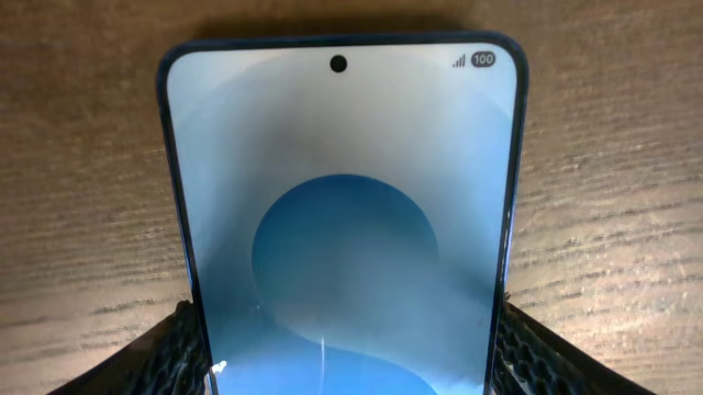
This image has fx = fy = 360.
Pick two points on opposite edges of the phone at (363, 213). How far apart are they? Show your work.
True span ~ 7.1 cm
Opposite edges: (178, 213), (512, 213)
Apparent span = 512 - 178 = 334 px
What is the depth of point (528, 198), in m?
0.09
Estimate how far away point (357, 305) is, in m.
0.08
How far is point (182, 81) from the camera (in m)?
0.07
